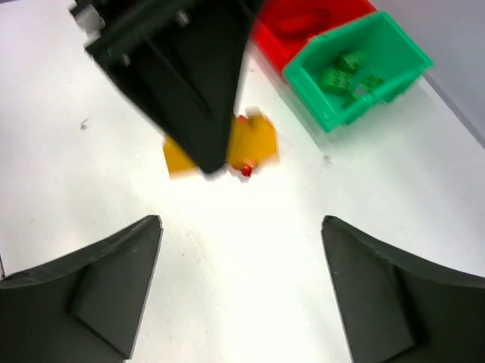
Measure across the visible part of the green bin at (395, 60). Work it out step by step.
Real size ≈ 18.4 cm
Edges: (306, 106), (402, 31)
Size in pixels = √((402 − 306)² + (106 − 31)²) = 122 px
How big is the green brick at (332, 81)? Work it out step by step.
Real size ≈ 4.5 cm
Edges: (321, 79), (349, 84)
Size in pixels = √((349 − 321)² + (84 − 79)²) = 28 px
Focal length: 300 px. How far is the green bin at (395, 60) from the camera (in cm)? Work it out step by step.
Distance from the camera = focal length × real size / size in pixels = 300 × 18.4 / 122 = 45.2 cm
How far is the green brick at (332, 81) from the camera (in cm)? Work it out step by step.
Distance from the camera = focal length × real size / size in pixels = 300 × 4.5 / 28 = 48.2 cm
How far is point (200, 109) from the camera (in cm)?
14.7
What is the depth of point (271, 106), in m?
0.470
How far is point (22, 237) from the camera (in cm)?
36.1
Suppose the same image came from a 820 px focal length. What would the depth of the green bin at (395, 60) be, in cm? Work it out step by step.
Distance from the camera = focal length × real size / size in pixels = 820 × 18.4 / 122 = 123.7 cm
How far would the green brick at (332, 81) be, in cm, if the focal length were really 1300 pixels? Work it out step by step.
Distance from the camera = focal length × real size / size in pixels = 1300 × 4.5 / 28 = 208.9 cm
